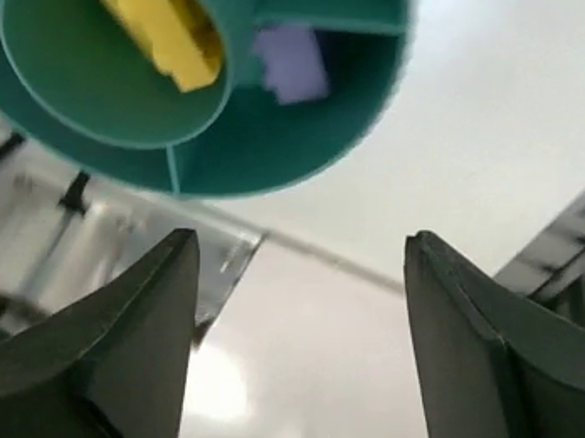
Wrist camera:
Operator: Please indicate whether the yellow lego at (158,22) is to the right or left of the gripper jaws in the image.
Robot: left
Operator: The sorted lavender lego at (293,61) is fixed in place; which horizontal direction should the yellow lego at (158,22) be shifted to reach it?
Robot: right
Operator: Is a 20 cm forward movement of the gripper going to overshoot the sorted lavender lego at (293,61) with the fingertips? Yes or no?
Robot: yes
